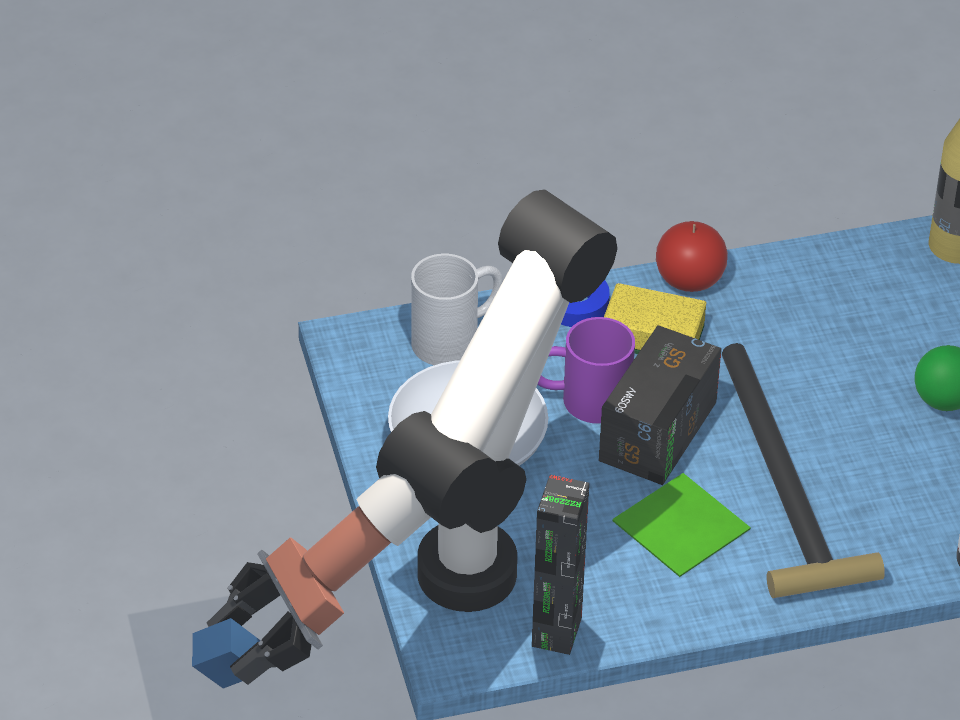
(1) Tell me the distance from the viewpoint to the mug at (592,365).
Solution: 3.17m
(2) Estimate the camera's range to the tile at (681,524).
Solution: 3.13m
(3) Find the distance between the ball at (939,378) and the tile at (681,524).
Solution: 0.31m
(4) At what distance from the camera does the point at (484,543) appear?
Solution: 3.01m
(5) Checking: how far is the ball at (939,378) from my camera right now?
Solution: 3.20m
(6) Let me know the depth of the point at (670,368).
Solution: 3.17m
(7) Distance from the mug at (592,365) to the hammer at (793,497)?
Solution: 0.24m
